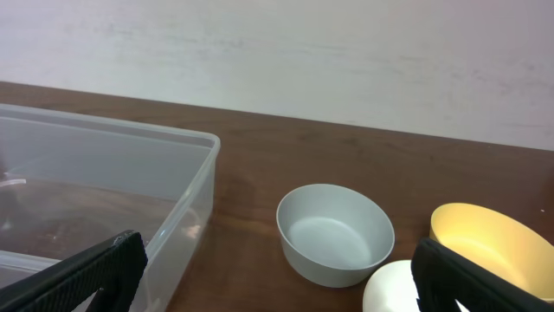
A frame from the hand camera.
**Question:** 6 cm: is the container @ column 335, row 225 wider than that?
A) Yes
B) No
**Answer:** A

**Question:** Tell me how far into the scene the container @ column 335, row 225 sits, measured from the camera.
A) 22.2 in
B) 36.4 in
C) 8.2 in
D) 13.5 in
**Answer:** D

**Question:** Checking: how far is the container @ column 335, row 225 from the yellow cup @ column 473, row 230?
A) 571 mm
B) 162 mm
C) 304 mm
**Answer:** B

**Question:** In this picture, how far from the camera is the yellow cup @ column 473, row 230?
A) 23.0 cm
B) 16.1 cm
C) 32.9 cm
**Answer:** C

